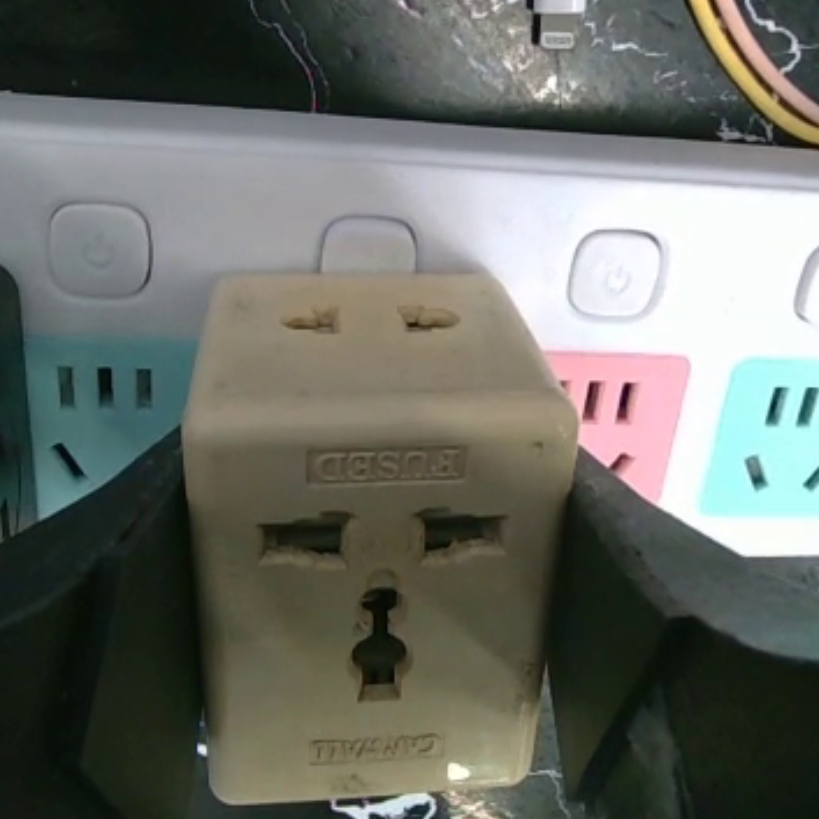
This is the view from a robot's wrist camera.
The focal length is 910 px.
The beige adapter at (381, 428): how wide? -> 4.4 centimeters
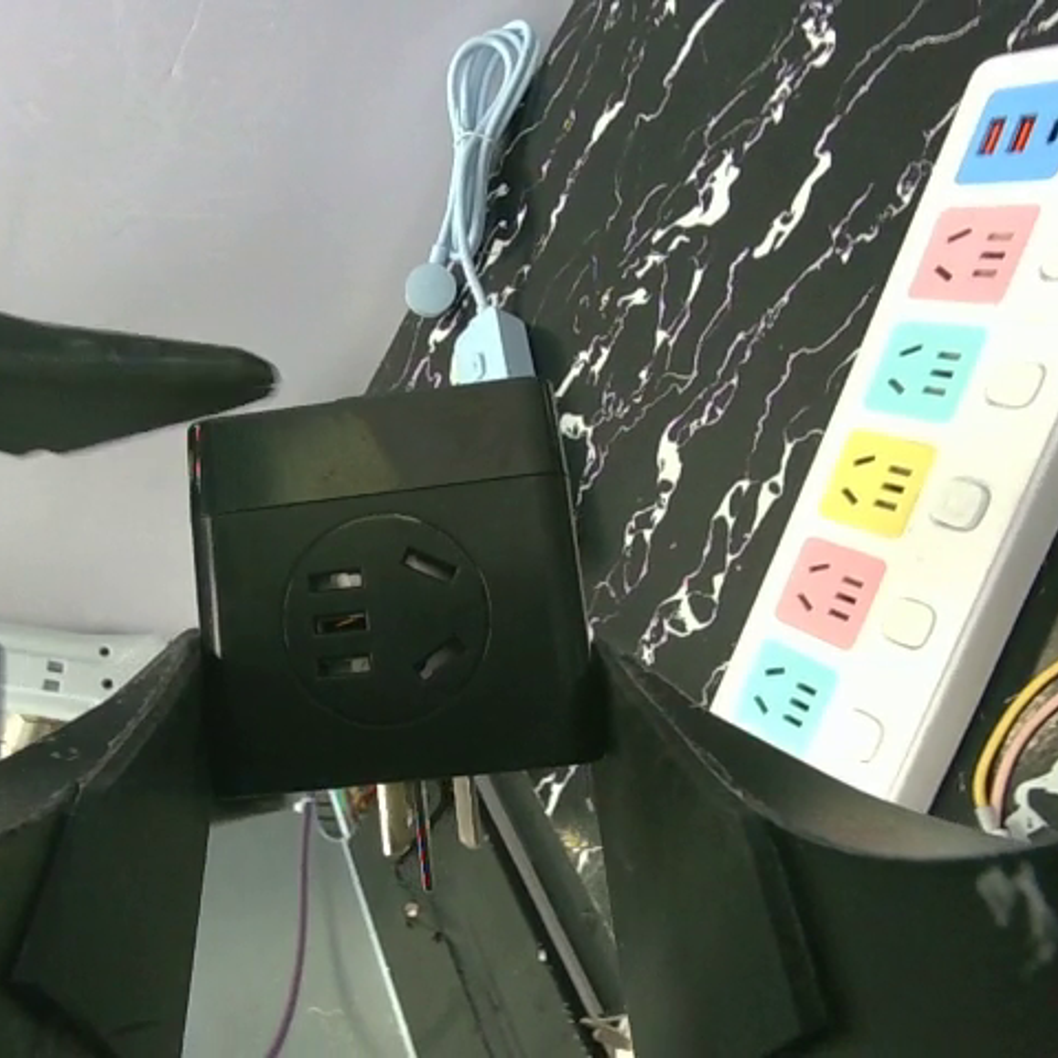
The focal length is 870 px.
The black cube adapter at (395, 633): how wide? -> 5.7 centimeters
